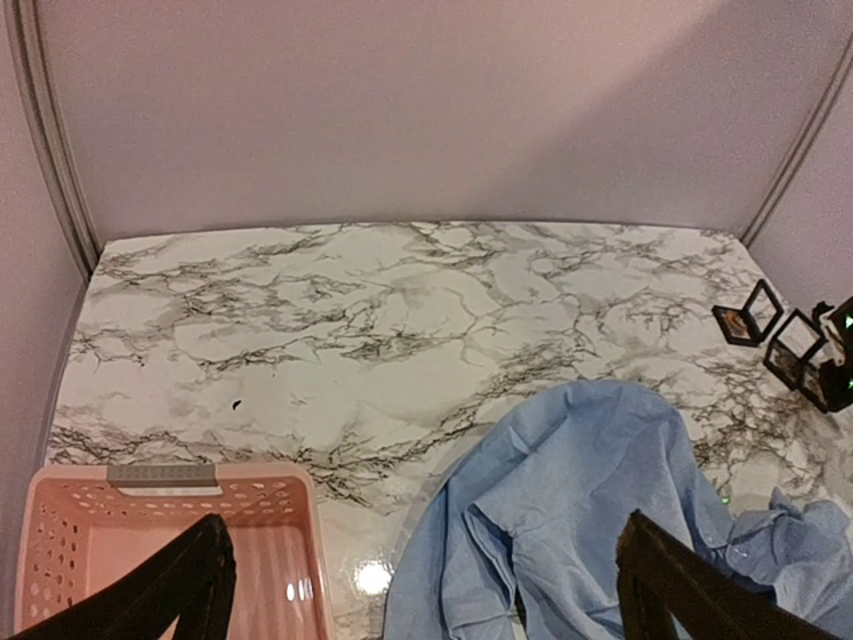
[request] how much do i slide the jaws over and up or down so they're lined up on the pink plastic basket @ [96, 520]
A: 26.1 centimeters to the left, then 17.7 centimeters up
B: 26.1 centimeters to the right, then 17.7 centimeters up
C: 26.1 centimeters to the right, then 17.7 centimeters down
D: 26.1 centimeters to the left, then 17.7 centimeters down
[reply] D
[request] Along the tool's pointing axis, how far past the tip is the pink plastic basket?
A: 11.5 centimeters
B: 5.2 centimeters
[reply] A
